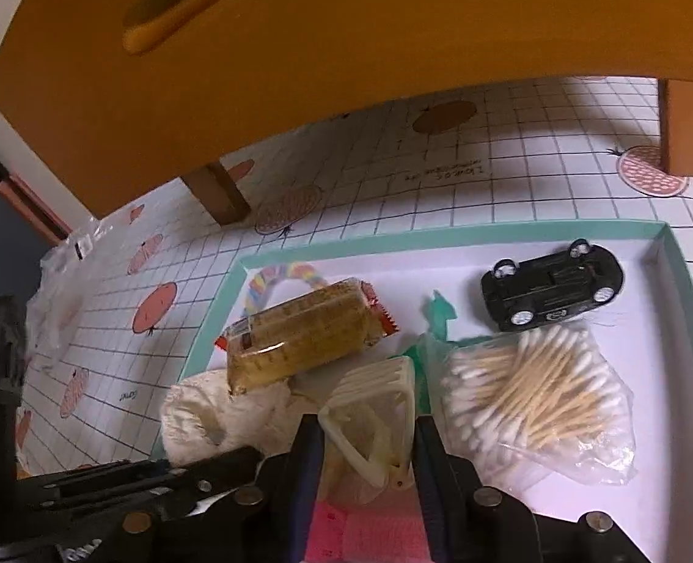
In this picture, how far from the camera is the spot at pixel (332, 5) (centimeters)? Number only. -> 9
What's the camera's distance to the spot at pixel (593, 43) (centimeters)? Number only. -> 8
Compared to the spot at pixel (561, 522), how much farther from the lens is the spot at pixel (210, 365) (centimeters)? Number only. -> 18
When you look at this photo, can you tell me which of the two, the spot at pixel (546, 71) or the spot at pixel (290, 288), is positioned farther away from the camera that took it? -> spot at pixel (290, 288)
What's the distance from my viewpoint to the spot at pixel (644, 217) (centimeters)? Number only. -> 18
